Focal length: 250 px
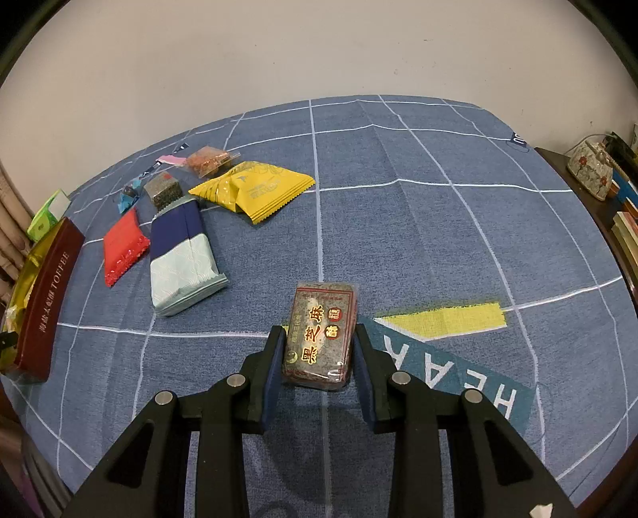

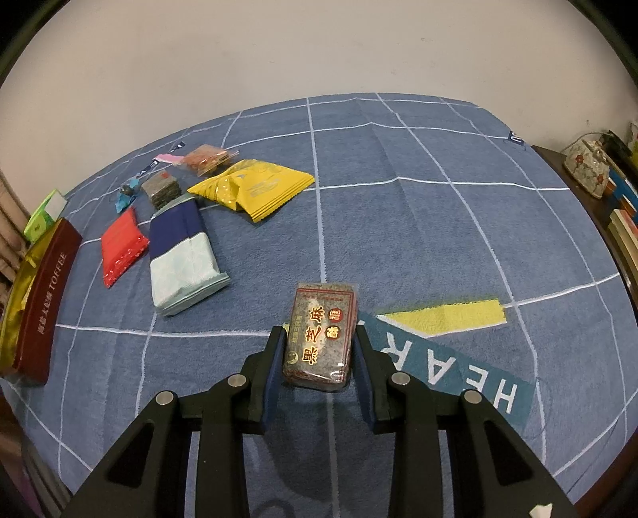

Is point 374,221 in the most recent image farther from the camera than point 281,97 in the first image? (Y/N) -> N
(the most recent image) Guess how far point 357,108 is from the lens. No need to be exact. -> about 31 cm
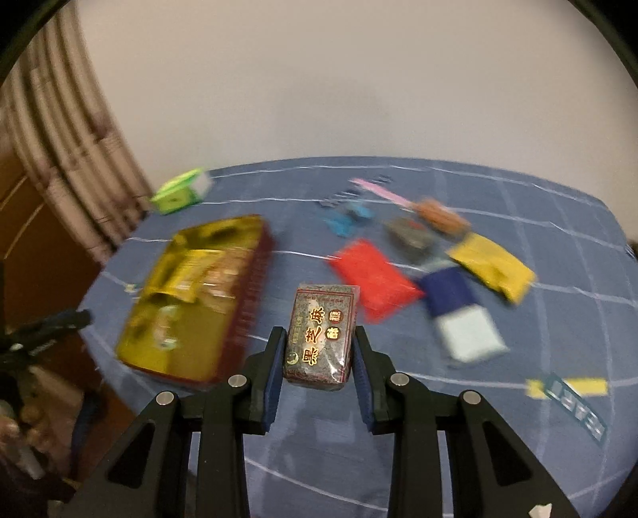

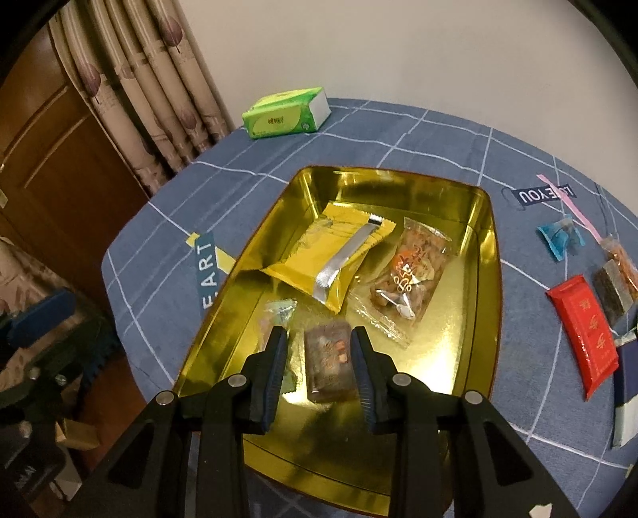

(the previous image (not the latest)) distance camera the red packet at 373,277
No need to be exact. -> about 26 cm
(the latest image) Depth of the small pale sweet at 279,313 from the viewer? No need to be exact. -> about 19 cm
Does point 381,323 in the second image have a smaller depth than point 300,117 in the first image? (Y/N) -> Y
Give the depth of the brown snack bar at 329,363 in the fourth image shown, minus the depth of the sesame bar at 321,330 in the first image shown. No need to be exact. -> 3 cm
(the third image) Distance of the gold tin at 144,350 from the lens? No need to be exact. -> about 27 cm
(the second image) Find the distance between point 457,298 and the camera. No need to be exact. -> about 13 cm
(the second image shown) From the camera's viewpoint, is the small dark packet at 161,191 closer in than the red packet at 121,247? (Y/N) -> N
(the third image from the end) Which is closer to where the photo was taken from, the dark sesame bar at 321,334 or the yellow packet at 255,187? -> the dark sesame bar
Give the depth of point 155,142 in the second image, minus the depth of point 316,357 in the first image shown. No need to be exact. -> 28 cm
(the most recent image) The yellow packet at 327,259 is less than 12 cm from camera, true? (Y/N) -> N
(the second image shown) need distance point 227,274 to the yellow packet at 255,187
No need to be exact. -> about 7 cm
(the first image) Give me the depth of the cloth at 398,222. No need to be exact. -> about 17 cm
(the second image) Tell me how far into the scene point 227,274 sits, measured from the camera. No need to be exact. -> about 16 cm
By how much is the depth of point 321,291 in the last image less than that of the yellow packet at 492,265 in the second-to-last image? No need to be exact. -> 4 cm
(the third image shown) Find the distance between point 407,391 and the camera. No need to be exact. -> about 7 cm
